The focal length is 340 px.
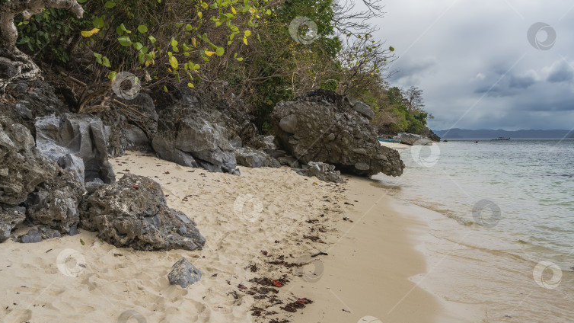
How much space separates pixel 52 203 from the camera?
10.6 feet

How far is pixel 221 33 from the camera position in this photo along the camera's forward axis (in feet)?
25.2

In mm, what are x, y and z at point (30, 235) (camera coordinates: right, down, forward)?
(-2289, 663, 3059)

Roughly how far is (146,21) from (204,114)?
2335mm

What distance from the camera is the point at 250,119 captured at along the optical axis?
13.1 m

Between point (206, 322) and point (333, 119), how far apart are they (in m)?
9.35

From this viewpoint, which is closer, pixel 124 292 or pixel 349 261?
pixel 124 292

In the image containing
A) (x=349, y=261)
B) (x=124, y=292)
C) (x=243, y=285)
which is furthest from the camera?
(x=349, y=261)

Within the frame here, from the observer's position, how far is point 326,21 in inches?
597

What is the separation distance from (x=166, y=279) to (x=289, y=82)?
12.1 m

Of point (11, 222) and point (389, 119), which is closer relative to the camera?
point (11, 222)

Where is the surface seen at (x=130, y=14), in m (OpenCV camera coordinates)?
(-3.01, -2.84, 6.55)

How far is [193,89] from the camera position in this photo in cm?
963

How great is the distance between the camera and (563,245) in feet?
17.8

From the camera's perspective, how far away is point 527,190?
11313 mm

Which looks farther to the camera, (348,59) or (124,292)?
(348,59)

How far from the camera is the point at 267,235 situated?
4542 mm

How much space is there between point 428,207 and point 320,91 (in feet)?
18.9

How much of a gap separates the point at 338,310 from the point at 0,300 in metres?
2.45

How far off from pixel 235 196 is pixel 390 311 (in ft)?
11.5

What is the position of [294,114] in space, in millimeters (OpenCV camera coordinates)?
(246, -1567, 11299)

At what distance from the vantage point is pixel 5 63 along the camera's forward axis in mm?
5426

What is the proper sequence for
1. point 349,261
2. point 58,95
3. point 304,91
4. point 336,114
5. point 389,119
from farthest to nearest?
1. point 389,119
2. point 304,91
3. point 336,114
4. point 58,95
5. point 349,261
